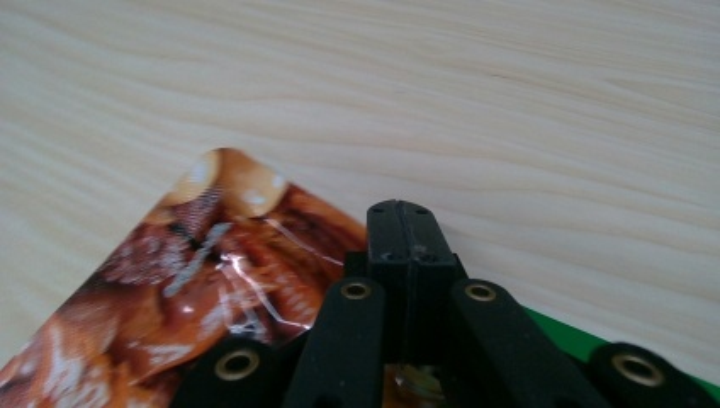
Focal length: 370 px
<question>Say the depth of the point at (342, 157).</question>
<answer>approx. 5.4 inches</answer>
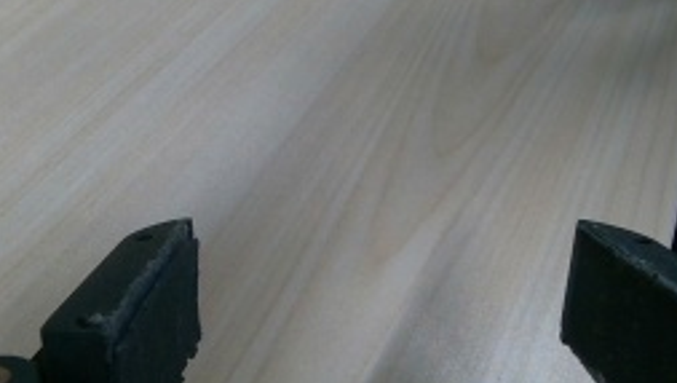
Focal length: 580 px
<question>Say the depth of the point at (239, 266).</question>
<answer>approx. 5.5 inches</answer>
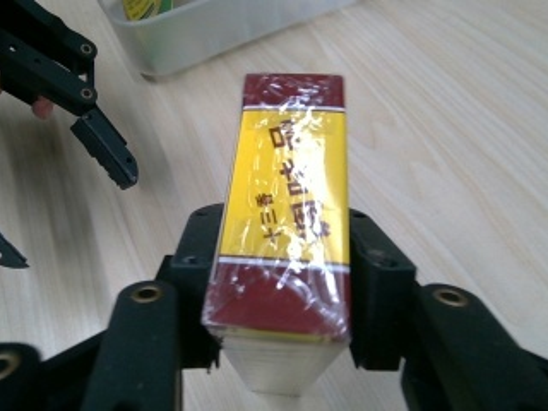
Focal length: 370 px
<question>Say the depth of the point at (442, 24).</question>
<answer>approx. 11.6 inches</answer>
